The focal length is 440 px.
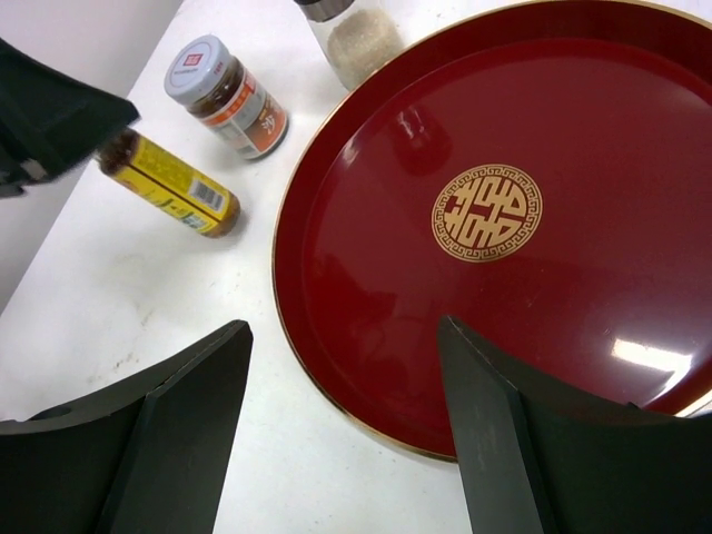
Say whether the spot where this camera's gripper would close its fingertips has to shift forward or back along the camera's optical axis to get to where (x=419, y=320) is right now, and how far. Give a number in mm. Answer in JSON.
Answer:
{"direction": "forward", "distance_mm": 124}

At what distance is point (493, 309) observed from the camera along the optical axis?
25.4 centimetres

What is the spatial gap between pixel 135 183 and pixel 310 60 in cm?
23.0

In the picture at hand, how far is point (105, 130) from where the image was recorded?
0.880 feet

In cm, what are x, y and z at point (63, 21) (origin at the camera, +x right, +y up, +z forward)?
(-40.4, 34.2, 59.4)

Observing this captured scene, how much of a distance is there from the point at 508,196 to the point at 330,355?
6.07 inches

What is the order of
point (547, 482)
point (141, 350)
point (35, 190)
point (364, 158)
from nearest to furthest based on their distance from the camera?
point (547, 482) → point (364, 158) → point (141, 350) → point (35, 190)

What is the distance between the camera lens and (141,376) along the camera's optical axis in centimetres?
9.4

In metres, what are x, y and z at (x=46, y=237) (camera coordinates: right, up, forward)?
(-0.455, 0.049, 0.631)

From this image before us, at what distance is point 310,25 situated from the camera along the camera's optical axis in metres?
0.33

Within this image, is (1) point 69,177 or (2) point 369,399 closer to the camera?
(2) point 369,399

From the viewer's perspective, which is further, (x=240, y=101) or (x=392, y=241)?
(x=240, y=101)

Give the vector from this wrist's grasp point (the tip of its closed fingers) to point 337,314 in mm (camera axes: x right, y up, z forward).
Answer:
(-9, -11, 154)

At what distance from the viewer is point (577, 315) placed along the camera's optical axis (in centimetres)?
23.1

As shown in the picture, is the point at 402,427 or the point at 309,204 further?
the point at 309,204

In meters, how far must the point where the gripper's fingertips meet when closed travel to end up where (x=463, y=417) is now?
0.05

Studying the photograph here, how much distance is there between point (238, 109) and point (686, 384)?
355 mm

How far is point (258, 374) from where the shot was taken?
322 mm

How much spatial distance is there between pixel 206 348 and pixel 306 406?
19.5cm

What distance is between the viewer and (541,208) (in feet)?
0.86

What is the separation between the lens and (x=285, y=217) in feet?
1.10

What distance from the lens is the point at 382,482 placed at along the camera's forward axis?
0.25 metres

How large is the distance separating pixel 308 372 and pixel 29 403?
0.37 metres

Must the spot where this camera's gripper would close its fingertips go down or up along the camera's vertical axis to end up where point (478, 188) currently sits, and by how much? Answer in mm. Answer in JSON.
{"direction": "up", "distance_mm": 74}

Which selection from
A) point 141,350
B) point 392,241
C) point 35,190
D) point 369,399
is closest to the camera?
point 369,399

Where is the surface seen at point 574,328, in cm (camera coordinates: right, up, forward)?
(11.4, -3.0, 22.9)

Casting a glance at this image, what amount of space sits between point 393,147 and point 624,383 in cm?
22.2
